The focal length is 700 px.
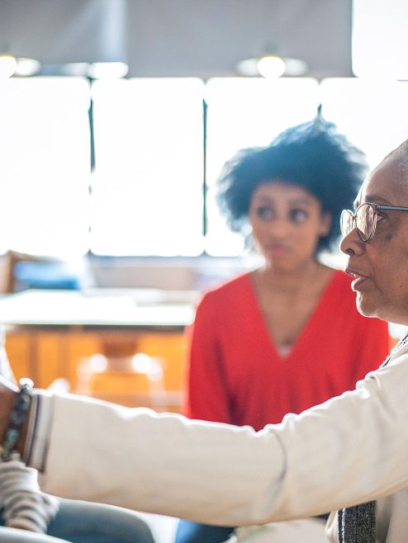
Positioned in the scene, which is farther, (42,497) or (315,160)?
(315,160)

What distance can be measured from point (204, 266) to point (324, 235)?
16.0 ft

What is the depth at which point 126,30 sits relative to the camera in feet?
22.4

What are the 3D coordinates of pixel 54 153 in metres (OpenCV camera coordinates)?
(-1.53, -1.20, 7.23)

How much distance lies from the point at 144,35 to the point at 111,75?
54cm

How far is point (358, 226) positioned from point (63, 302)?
3547mm

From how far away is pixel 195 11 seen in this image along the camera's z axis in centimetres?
673

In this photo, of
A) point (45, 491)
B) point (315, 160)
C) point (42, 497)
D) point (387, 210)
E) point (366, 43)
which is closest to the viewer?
point (45, 491)

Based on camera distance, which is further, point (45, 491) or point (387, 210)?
point (387, 210)

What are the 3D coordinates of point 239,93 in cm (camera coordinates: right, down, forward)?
(36, -178, 705)

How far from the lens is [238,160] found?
2.23 metres

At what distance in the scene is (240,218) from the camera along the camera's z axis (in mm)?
2329

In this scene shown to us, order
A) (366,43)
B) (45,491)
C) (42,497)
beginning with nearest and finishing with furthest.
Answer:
(45,491) < (42,497) < (366,43)

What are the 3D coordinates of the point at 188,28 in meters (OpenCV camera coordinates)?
(-0.15, -2.33, 6.77)

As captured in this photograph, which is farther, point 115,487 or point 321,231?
point 321,231

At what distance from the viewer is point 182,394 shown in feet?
18.2

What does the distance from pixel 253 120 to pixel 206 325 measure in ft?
17.5

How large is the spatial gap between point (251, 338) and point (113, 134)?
5.56 m

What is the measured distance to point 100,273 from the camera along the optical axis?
723cm

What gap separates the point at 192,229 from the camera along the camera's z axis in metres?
7.32

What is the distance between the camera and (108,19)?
6.82 metres

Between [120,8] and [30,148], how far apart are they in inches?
65.5

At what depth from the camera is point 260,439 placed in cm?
80
